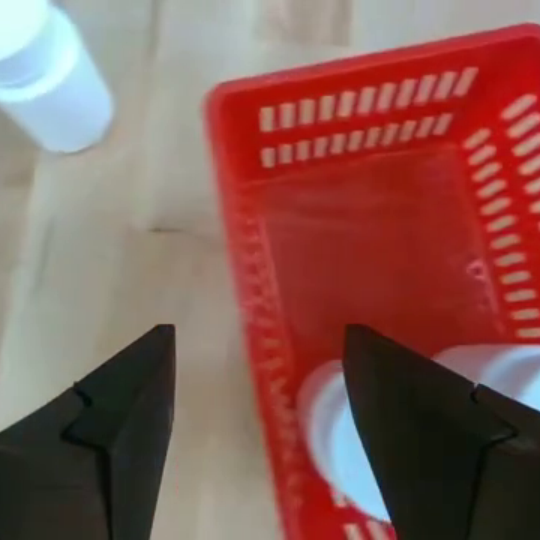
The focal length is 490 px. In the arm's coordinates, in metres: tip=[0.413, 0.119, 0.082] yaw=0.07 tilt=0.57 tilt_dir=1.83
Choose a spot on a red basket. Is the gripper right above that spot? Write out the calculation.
Red basket: pixel (417, 215)
Where the gripper would land: (273, 354)
Offset right in the image ≈ 0.059 m
Offset up in the image ≈ 0.058 m
Image right, in the arm's axes = (cos(yaw), sin(yaw)) = (cos(0.07), sin(0.07)) = (0.998, 0.070)
Image up, in the arm's axes = (-sin(yaw), cos(yaw)) = (-0.070, 0.998)
Move = offset right · image right + offset up · image up = 0.059 · (0.998, 0.070) + 0.058 · (-0.070, 0.998) = (0.055, 0.062) m
New position = tip + move = (0.413, 0.119) + (0.055, 0.062) = (0.468, 0.181) m
Length of the move = √(0.055² + 0.062²) = 0.083 m
Lined up (within 0.02 m)? 0.083 ≥ 0.02, so no
